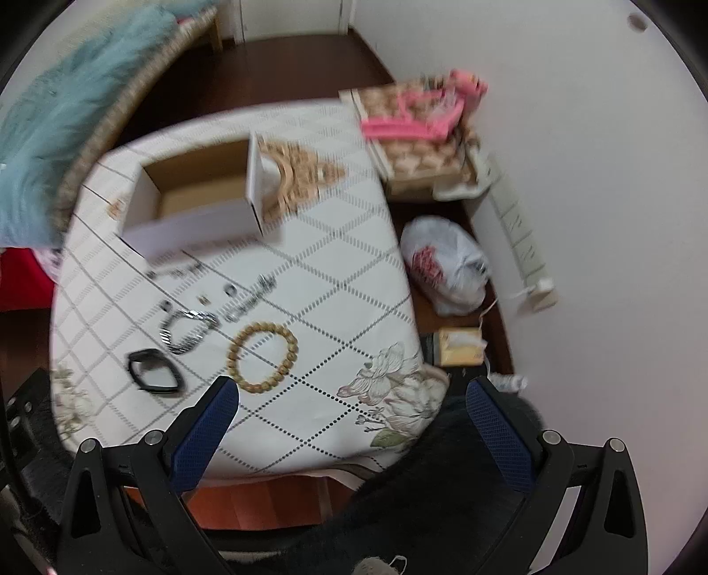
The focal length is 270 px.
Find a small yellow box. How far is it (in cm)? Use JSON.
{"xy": [460, 347], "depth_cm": 66.1}
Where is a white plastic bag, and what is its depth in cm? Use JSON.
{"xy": [447, 265], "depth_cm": 62.8}
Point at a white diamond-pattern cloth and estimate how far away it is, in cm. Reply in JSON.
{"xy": [336, 283], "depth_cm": 30.6}
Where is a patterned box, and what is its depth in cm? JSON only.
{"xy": [420, 160], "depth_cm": 67.3}
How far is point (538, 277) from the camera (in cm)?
54.4
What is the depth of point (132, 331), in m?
0.26
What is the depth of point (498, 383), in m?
0.65
